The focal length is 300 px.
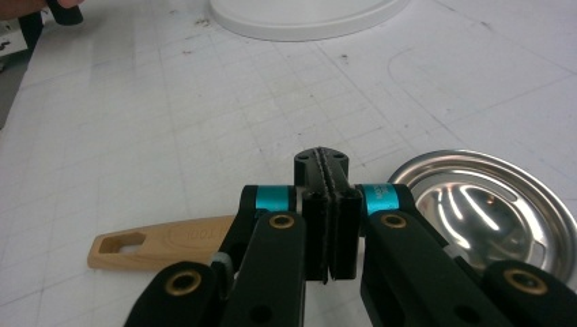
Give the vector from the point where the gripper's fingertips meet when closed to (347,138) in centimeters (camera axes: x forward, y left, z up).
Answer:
(6.0, -2.6, 2.1)

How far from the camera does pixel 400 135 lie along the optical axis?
169 millimetres

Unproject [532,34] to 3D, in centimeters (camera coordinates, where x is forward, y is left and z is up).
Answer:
(21.6, -18.0, 9.4)

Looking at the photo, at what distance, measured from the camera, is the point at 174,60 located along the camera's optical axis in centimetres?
25.3

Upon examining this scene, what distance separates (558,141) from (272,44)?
0.203 m

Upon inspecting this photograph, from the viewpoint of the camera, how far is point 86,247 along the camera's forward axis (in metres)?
0.148

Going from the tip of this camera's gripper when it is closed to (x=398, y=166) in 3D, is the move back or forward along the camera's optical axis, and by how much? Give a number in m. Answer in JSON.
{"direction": "forward", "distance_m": 0.043}

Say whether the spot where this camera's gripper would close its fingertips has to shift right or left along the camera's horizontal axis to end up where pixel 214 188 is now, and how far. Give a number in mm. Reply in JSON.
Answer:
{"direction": "left", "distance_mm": 49}

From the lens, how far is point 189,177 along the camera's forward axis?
0.550 feet

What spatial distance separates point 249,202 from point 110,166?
14.0 cm

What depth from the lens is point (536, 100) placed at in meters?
0.174

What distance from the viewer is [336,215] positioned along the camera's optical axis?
0.243 feet

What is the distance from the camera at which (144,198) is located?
163mm

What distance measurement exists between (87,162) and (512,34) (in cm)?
31.1

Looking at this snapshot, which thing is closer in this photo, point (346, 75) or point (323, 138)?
point (323, 138)

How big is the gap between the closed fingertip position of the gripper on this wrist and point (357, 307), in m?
0.053

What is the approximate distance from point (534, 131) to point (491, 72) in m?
0.055

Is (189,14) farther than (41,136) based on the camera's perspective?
Yes

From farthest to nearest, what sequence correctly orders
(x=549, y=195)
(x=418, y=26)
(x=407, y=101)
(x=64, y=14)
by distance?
(x=64, y=14) > (x=418, y=26) > (x=407, y=101) > (x=549, y=195)

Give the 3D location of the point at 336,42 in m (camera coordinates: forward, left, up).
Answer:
(0.240, -0.039, 0.098)

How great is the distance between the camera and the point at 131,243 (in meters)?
0.135

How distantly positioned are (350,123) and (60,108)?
0.221m

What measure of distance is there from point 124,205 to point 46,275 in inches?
1.79

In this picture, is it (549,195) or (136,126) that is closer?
(549,195)

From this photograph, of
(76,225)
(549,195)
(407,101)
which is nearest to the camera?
(549,195)

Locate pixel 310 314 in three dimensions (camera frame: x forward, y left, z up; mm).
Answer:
(116, -9, -59)

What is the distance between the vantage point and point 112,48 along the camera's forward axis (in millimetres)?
283
